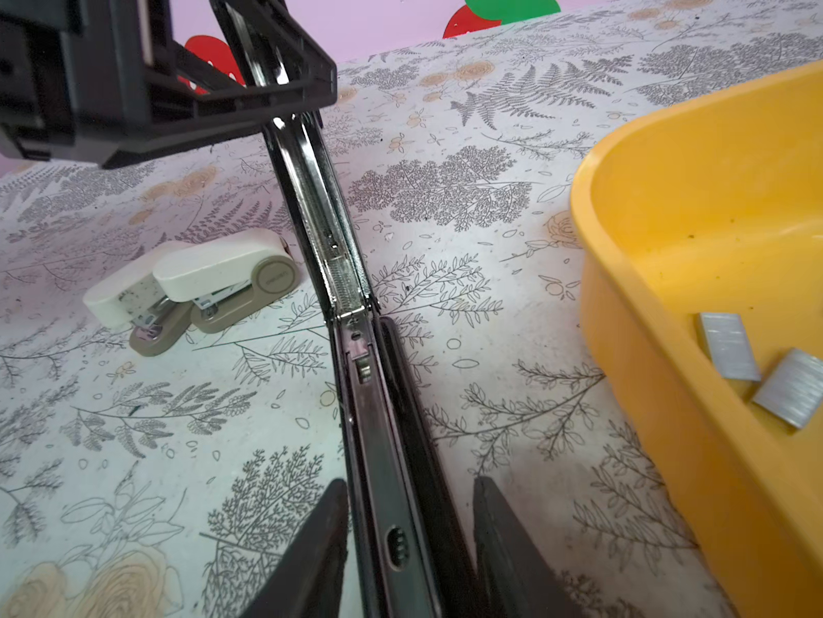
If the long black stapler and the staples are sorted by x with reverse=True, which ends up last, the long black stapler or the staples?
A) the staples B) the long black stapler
B) the long black stapler
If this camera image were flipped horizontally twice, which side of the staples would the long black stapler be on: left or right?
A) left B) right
A) left
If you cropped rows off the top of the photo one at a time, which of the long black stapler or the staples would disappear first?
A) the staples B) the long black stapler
B) the long black stapler
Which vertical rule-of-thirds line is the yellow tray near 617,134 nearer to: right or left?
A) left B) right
B) right
